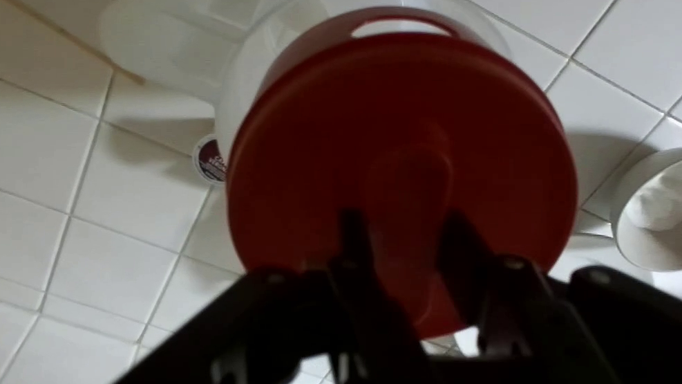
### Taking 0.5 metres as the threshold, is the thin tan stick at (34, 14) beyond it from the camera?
nope

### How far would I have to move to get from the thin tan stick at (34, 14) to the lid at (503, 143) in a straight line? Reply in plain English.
They're about 0.387 metres apart.

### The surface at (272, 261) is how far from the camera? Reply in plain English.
It's roughly 0.179 metres from the lens.

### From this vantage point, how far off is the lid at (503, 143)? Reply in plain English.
Roughly 0.156 metres from the viewpoint.

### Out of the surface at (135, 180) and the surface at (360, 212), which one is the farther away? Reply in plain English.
That's the surface at (135, 180).

